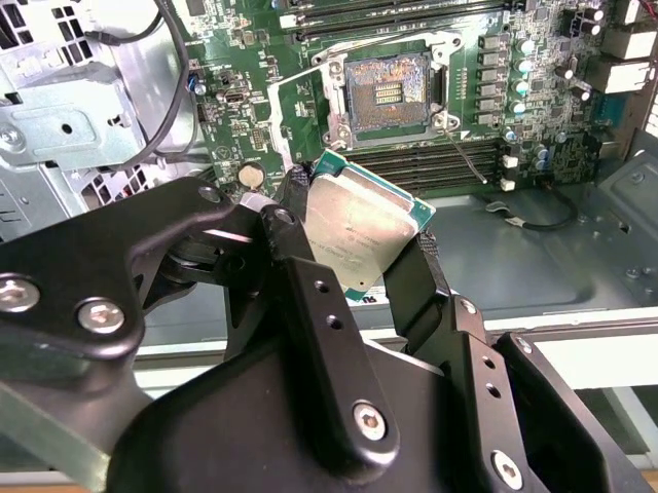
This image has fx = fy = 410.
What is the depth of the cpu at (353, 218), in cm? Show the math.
Real size: about 4.3 cm
Endpoints: (308, 176), (396, 257)
Size in the image = sqrt((396 - 308)^2 + (257 - 176)^2) = 120 px
Distance from the camera = focal length * real size / size in the image = 410 * 4.3 / 120 = 14.7 cm
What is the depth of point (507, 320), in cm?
21.6
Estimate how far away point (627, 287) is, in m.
0.236
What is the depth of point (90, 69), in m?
0.229
